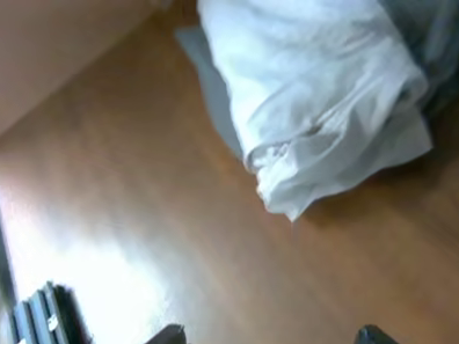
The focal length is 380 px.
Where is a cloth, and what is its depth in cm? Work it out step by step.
Pixel: (322, 74)
Endpoints: (232, 114), (411, 60)
Size in pixels = √((411 − 232)² + (114 − 60)²) = 187 px
Actual size ≈ 16.7 cm
Distance = focal length × actual size / size in pixels = 380 × 16.7 / 187 = 33.9 cm
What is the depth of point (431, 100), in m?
0.35
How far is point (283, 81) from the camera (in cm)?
33.3
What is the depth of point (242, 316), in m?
0.33
